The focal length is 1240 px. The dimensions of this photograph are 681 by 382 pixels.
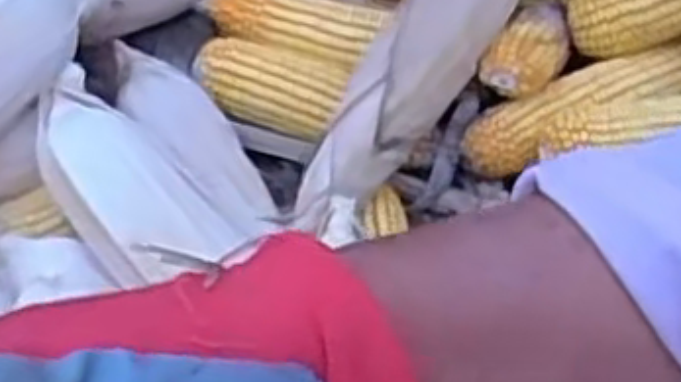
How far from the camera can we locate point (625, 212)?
331mm

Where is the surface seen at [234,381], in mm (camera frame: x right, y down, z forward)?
(-24, 44, 289)

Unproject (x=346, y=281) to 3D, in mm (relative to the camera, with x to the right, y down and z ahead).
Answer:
(2, 22, 307)

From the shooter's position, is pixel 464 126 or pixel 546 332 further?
pixel 464 126

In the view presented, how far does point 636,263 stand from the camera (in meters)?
0.327

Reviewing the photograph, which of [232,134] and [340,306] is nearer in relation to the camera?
[340,306]

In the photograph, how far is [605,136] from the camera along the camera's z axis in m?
0.821

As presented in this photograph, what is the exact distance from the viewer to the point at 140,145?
797 millimetres

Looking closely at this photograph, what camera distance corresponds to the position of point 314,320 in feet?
0.979

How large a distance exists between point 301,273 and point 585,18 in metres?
0.626

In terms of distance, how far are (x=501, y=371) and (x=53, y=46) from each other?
597 millimetres

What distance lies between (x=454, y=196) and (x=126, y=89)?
0.783 ft

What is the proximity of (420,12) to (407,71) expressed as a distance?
0.042 metres

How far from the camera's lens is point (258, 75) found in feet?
2.946

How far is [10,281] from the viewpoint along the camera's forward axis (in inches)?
30.56

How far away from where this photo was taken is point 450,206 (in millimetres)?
876

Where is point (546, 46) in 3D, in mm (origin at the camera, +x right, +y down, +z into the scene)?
(143, -101, 852)

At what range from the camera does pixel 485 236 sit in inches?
13.00

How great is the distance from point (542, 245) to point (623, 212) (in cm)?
2.4

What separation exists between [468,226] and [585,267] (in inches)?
1.33

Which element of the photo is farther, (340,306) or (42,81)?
(42,81)
